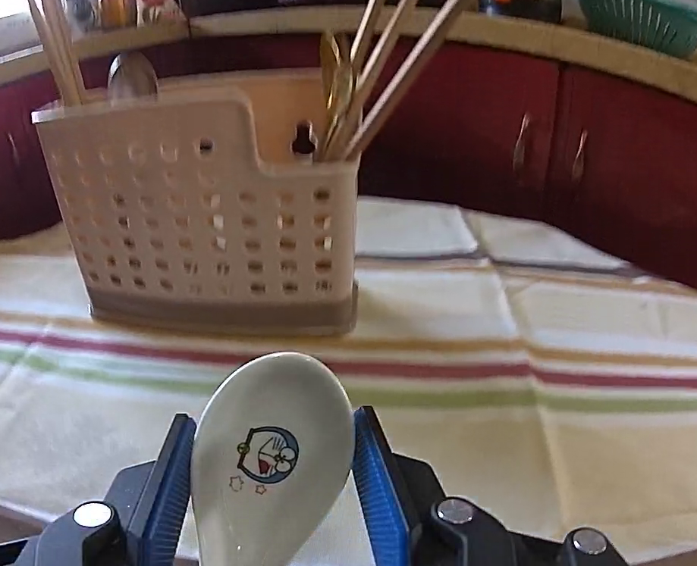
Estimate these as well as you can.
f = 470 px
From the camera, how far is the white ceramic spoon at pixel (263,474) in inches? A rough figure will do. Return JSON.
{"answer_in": 4}
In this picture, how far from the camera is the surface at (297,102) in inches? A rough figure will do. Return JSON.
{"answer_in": 10}
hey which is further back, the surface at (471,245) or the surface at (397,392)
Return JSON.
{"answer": "surface at (471,245)"}
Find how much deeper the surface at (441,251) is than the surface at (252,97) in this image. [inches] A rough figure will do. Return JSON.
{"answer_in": 5}
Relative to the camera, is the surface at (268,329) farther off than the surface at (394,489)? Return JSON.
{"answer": true}
